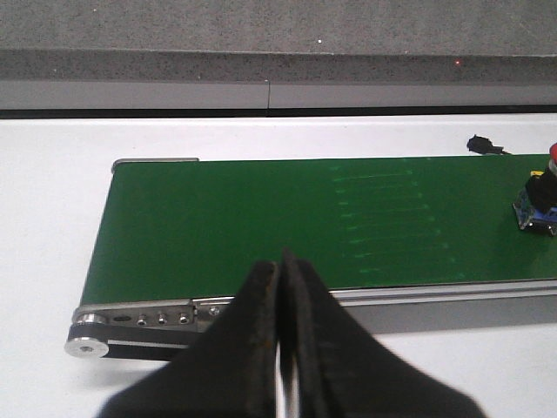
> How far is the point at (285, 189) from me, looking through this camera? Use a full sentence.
The depth at the point at (285, 189) is 0.393 meters.
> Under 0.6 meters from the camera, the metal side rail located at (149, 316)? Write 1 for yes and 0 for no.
1
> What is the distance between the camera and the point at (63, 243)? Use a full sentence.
By my estimate, the point at (63, 243) is 0.414 meters from the camera.
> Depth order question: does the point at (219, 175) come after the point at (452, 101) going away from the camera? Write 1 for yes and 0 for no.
0
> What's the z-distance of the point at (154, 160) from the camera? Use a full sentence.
The z-distance from the camera to the point at (154, 160) is 0.407 meters.
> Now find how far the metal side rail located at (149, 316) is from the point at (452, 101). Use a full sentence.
The real-world distance between the point at (452, 101) and the metal side rail located at (149, 316) is approximately 0.499 meters.
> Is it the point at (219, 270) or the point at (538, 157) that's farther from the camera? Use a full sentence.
As for the point at (219, 270) and the point at (538, 157), the farther away is the point at (538, 157).
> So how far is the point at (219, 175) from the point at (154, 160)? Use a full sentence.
The 3D distance between the point at (219, 175) and the point at (154, 160) comes to 0.064 meters.
